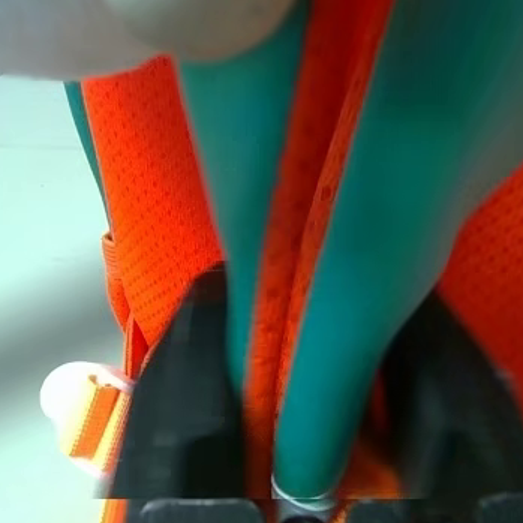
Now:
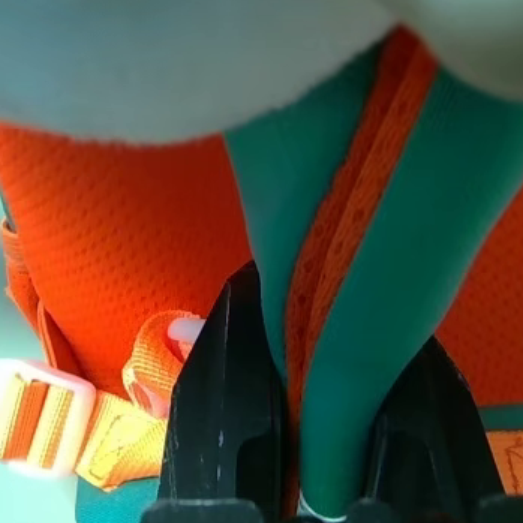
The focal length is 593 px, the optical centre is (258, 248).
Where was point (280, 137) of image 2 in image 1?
moved
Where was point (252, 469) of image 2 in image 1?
on the gripper
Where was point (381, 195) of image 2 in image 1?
moved
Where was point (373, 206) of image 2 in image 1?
moved
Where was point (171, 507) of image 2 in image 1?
on the gripper
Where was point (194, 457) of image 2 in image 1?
on the gripper
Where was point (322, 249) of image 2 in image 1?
on the gripper
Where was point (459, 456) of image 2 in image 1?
on the gripper
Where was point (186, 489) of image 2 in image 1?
on the gripper
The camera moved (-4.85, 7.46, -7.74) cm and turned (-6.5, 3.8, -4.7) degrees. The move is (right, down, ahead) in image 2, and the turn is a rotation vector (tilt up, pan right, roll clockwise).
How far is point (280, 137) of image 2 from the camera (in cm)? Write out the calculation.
Same point in image 1: it moved, so can't triangulate
Depth by eye ≈ 7.0 cm
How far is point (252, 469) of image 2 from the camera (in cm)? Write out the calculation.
Same point in image 1: it moves with the camera, so can't triangulate
Depth by eye ≈ 7.5 cm
